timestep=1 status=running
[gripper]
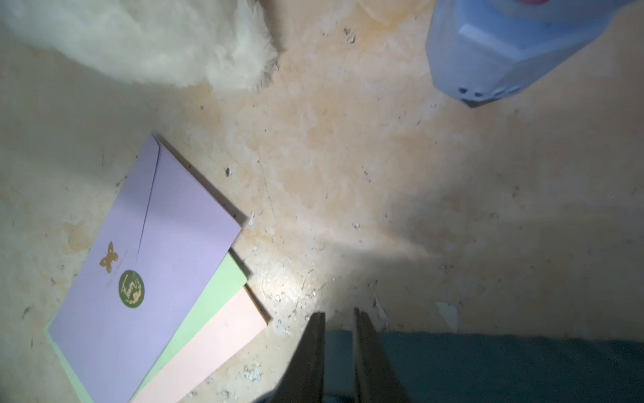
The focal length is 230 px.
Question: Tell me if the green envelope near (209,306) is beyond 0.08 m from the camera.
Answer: Yes.

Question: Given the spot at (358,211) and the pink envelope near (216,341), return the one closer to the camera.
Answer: spot at (358,211)

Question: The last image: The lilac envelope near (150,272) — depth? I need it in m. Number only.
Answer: 0.193

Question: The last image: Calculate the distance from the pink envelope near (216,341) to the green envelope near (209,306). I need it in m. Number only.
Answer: 0.027

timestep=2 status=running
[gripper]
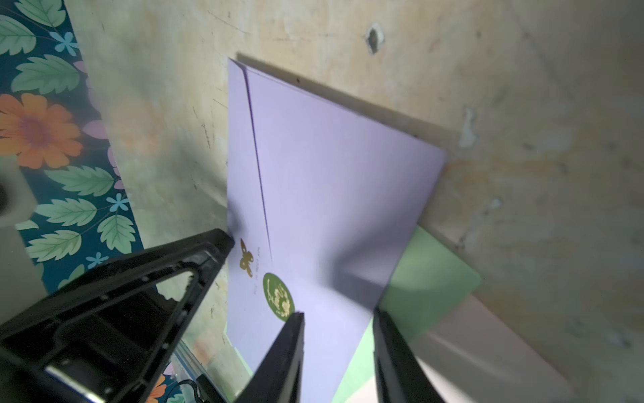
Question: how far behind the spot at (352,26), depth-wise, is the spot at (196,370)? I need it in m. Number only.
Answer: 0.286

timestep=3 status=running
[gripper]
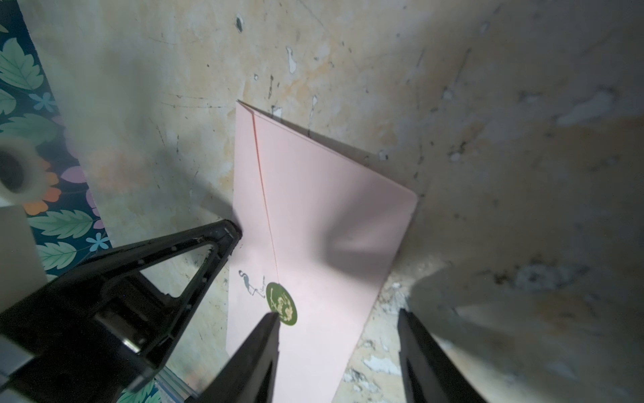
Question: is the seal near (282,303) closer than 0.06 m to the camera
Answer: No.

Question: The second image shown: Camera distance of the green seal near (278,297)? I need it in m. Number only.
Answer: 0.141

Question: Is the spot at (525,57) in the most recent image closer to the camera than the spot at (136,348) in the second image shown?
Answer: Yes.

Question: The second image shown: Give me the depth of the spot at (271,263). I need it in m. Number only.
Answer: 0.136

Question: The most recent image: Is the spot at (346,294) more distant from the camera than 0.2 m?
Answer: No.

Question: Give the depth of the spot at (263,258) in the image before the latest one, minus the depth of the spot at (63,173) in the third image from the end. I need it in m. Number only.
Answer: -0.073

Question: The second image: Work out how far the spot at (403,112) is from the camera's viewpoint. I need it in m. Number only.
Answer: 0.070

